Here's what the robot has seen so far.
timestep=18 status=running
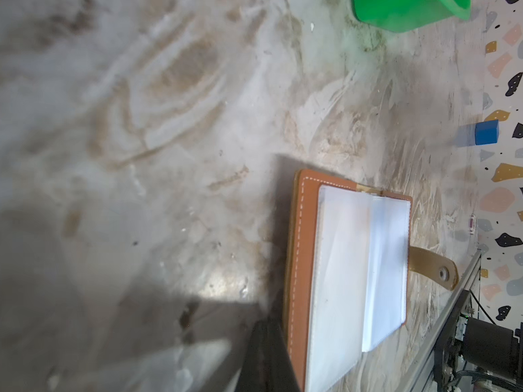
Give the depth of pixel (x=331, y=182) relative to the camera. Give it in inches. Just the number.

4.2

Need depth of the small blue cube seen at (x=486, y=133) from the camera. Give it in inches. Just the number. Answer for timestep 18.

16.5

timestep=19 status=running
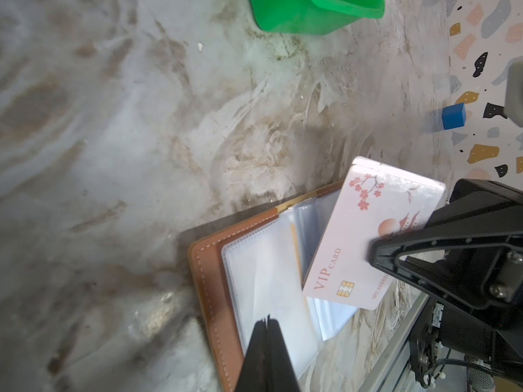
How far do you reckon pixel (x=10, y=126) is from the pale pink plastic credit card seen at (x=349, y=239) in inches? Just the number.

6.0

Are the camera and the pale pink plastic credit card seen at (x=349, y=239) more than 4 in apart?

Yes

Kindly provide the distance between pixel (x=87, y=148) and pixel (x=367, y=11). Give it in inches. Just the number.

6.5

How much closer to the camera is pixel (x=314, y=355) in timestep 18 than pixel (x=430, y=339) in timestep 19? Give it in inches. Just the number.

8.0

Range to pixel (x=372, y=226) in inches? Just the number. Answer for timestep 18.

5.4

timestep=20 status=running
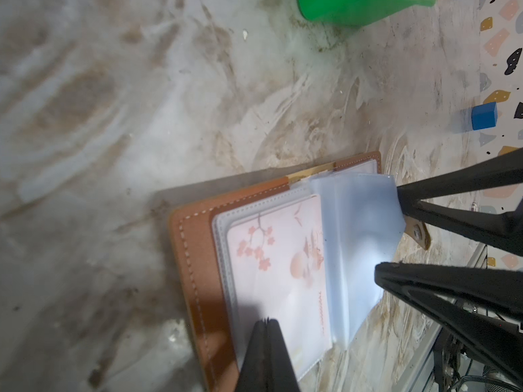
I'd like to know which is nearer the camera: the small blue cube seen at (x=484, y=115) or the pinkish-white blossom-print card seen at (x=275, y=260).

pinkish-white blossom-print card

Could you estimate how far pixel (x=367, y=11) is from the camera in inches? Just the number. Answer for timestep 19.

5.6

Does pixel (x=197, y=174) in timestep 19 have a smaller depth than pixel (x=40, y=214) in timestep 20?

No

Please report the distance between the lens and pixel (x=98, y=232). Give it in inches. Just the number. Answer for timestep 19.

3.3

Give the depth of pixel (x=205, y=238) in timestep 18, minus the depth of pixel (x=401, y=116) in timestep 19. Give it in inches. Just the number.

-8.3

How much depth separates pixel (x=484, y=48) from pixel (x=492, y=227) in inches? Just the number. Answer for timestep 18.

3.6

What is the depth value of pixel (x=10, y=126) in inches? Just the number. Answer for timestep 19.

2.8

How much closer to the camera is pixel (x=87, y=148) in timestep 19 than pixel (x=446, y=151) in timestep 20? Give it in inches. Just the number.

8.8

